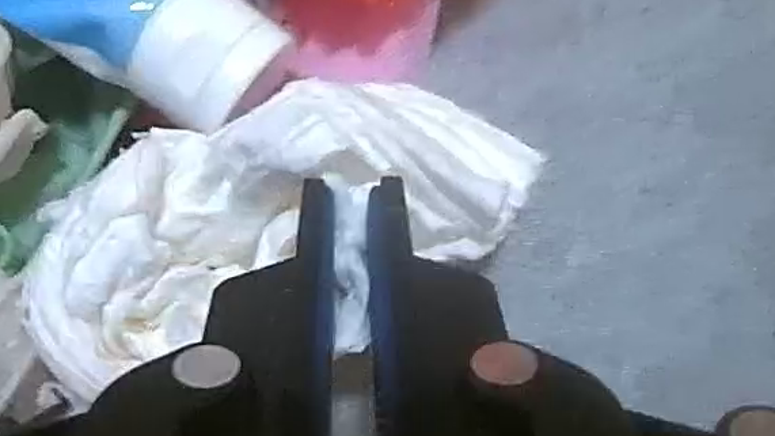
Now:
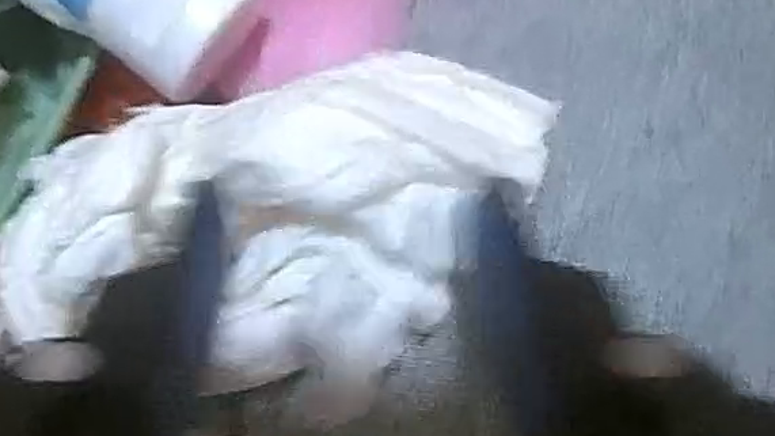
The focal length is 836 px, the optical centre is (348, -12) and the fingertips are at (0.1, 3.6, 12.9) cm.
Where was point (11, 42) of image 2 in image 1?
[48, 94]
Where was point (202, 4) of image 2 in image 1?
[236, 60]
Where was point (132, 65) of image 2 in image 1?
[169, 116]
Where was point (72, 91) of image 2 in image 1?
[107, 142]
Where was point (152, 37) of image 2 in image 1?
[190, 90]
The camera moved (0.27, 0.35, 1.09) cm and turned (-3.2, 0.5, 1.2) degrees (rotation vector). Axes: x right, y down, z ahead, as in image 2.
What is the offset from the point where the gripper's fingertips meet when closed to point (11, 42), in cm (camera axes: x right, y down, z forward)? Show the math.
Same point in image 1: (48, 94)
Lens distortion: too large to triangulate
Depth: about 15.0 cm
Right of the camera: about -6.4 cm
Down from the camera: about 1.0 cm
From the fingertips = (right, down, depth) - fingertips = (-6.4, 1.0, 15.0) - (0.1, 3.6, 12.9) = (-6.5, -2.6, 2.1) cm
Between the fingers? no
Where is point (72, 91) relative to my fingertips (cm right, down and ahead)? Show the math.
Same point in image 1: (107, 142)
Lens distortion: small
Without the rotation = (107, 142) rotated by (3.2, -0.5, -1.2) degrees = (104, 100)
Parallax in x = 104 - 72 = 32 px
Pixels from centre = 104 - 348 = -244 px
Depth = (focal length * move right - pixels from centre * move ahead) / parallax = (836 * 0.27 - (-244) * 1.09) / 32 = (225.72 - (-265.96)) / 32 = 491.68 / 32 = 15.4 cm
Right of the camera: about -5.3 cm
Down from the camera: about 2.0 cm
From the fingertips = (right, down, depth) - fingertips = (-5.3, 2.0, 15.4) - (0.1, 3.6, 12.9) = (-5.4, -1.6, 2.5) cm
Between the fingers? no
